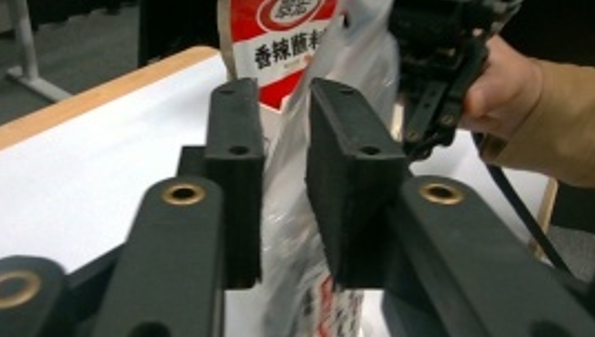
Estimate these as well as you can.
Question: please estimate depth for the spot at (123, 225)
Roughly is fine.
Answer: 44 centimeters

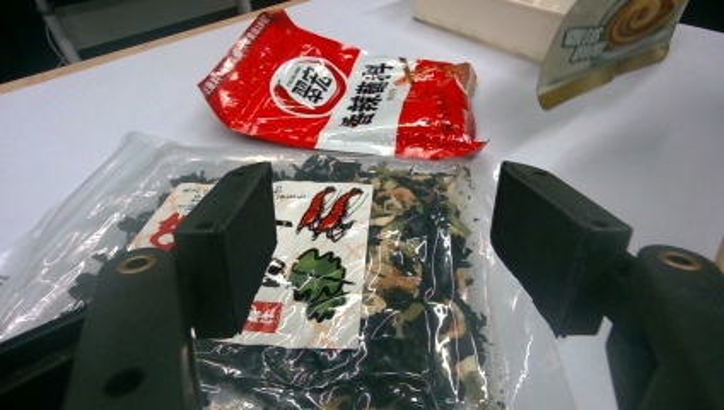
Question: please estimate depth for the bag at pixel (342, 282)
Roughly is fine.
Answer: 16 centimeters

